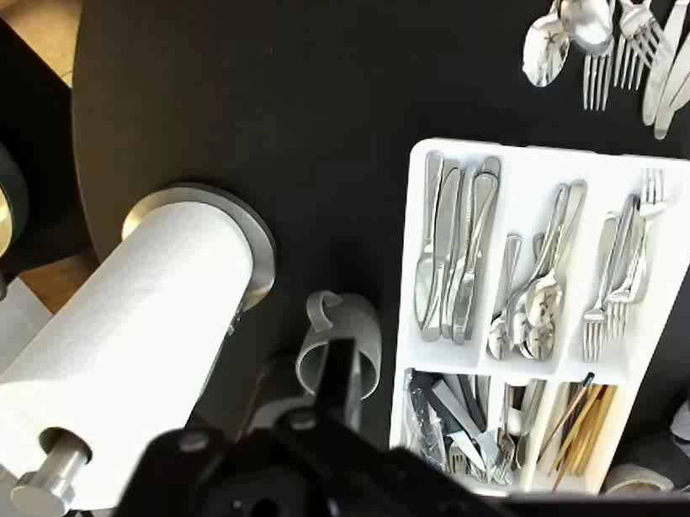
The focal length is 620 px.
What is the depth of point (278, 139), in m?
0.616
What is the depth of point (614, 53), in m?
0.549
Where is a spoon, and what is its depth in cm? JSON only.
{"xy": [547, 44], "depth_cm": 54.3}
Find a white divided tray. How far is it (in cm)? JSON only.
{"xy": [535, 166], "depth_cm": 61.2}
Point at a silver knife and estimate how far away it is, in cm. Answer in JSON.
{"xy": [674, 26], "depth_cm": 53.3}
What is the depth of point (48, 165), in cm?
93.8
